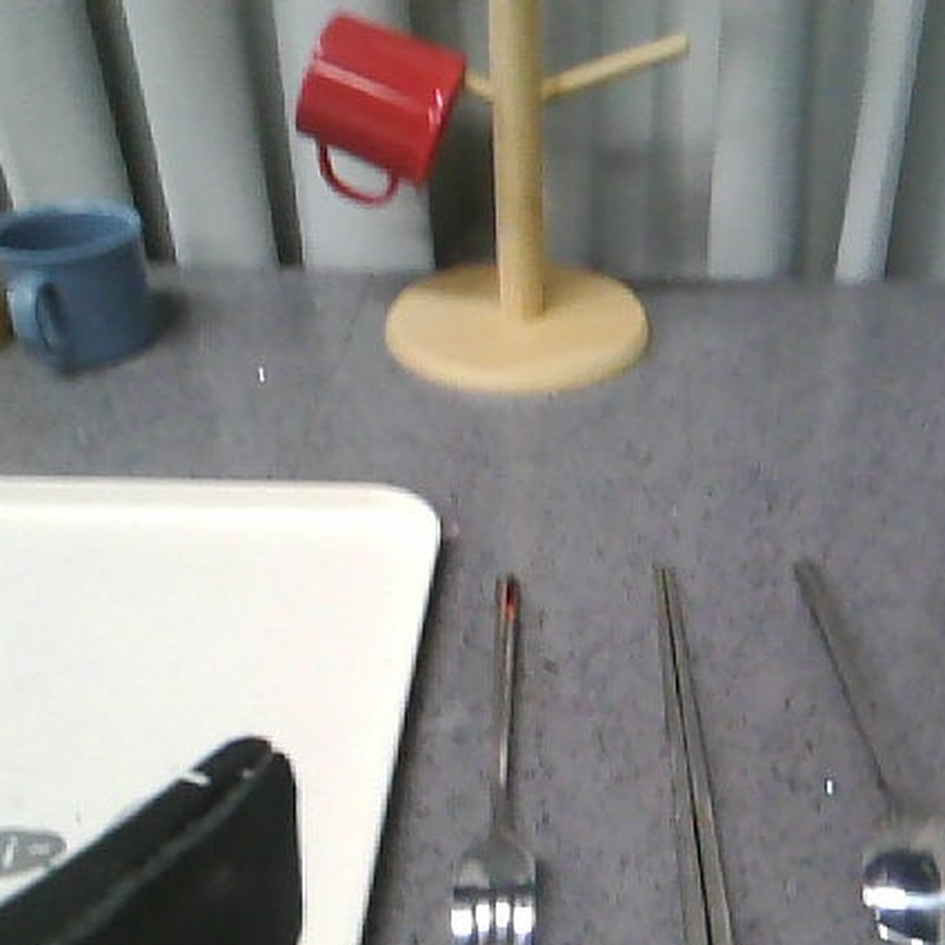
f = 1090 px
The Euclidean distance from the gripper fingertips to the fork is 0.234 m.
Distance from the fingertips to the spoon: 0.253 m.
